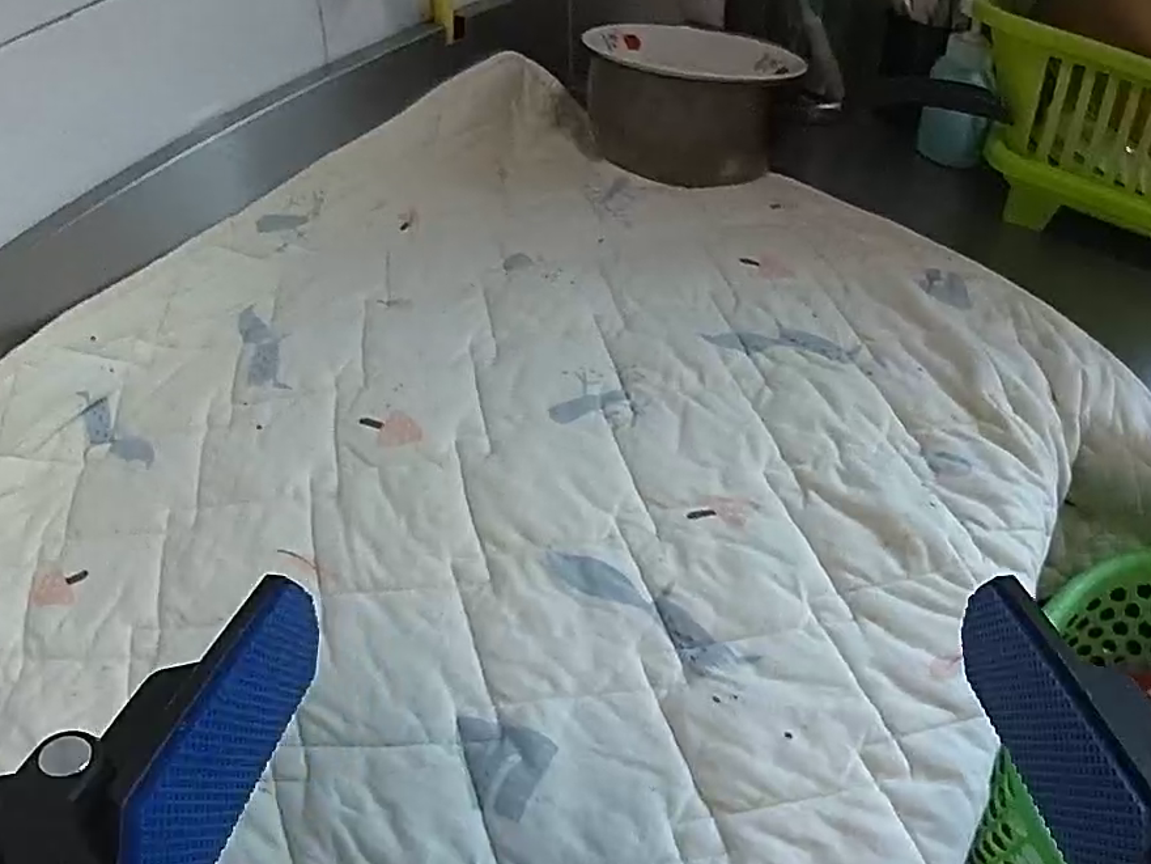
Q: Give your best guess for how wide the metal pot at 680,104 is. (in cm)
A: 14.5 cm
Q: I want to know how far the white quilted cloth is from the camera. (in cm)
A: 38.7 cm
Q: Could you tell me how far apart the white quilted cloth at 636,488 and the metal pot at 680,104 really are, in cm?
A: 31.9 cm
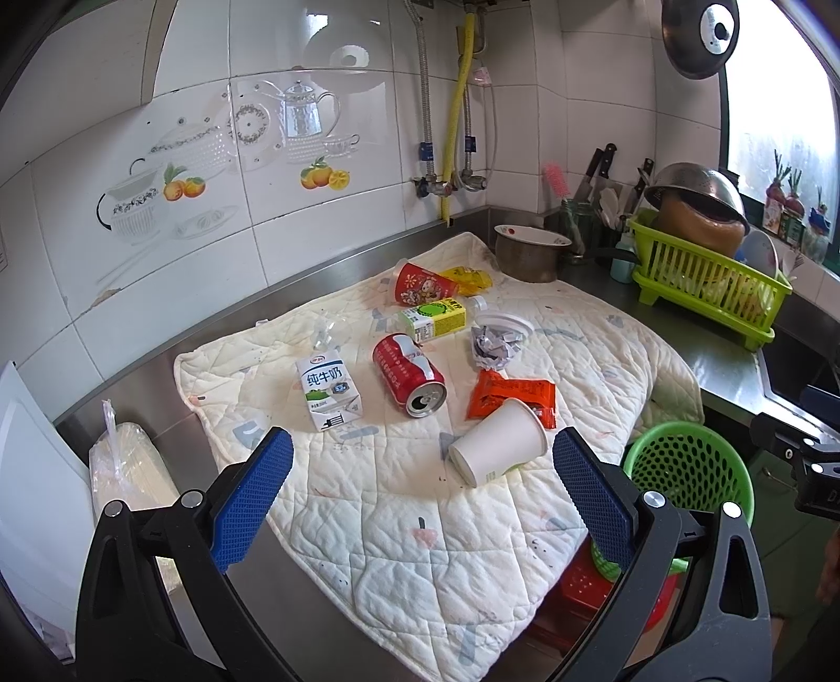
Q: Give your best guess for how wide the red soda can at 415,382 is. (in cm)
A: 5.9 cm
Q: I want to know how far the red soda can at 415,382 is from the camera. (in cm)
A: 37.0 cm
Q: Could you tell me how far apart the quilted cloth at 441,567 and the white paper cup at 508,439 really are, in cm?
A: 14.0 cm
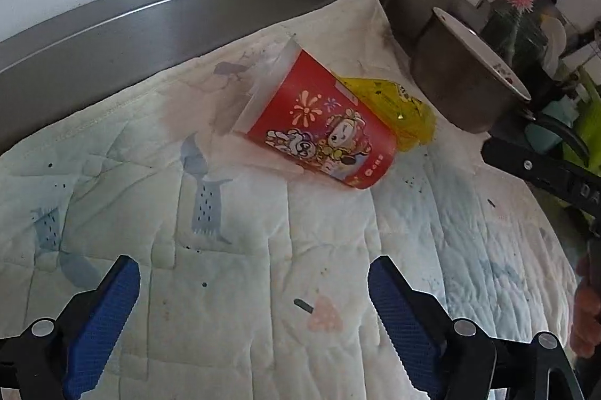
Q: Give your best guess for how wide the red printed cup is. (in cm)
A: 6.5 cm
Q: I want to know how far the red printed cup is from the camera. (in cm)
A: 21.5 cm
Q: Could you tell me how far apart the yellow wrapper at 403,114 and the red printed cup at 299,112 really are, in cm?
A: 12.2 cm
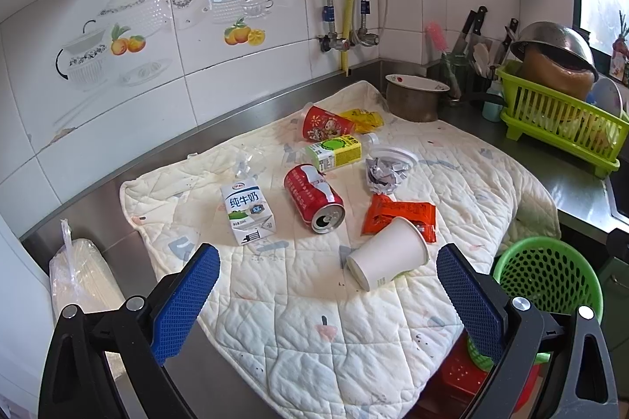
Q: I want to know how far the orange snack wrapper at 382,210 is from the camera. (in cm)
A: 39.1 cm
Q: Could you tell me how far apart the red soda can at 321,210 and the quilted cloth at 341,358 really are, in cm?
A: 20.0 cm
